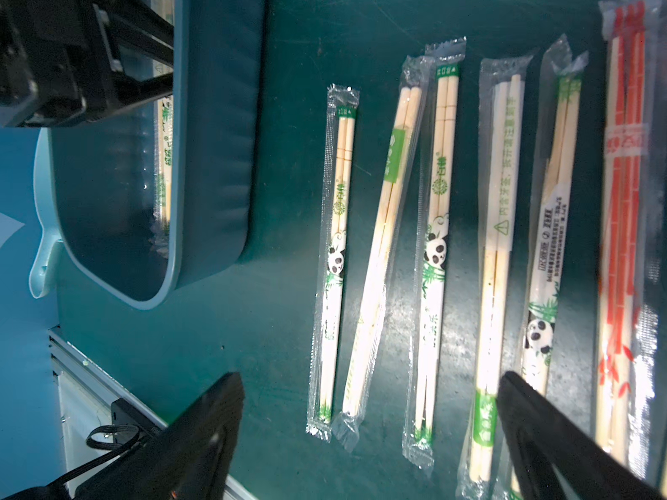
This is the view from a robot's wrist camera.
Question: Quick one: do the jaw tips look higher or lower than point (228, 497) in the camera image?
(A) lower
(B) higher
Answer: (B)

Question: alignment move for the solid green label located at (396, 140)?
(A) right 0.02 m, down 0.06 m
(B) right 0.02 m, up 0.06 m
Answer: (B)

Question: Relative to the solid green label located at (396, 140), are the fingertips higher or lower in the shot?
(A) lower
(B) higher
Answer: (A)

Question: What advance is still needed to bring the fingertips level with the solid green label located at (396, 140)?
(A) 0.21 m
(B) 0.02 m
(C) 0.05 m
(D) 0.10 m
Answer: (D)

